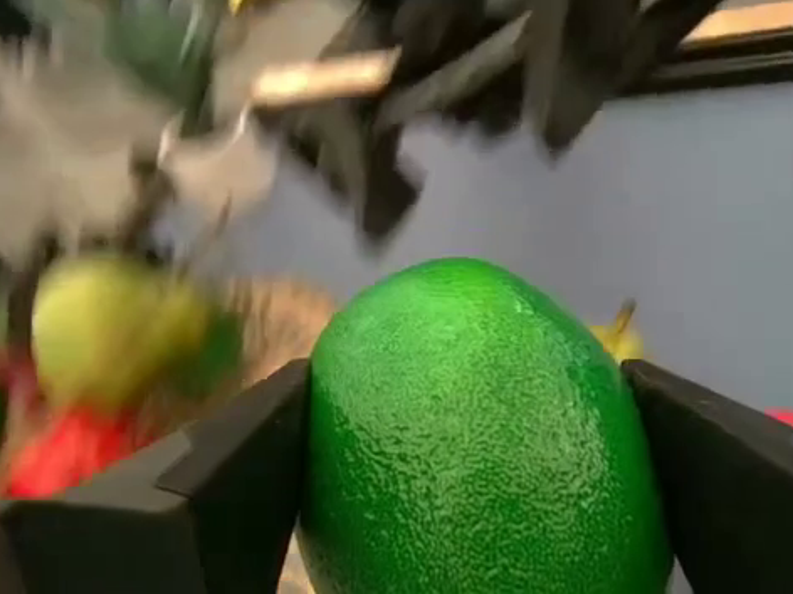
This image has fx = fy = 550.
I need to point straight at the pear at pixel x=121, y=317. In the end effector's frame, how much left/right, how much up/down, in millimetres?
168 left / 52 down
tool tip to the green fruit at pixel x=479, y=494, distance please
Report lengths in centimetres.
3.6
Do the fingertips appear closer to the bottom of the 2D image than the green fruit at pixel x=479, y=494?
no
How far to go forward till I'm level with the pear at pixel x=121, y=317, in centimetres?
16.7
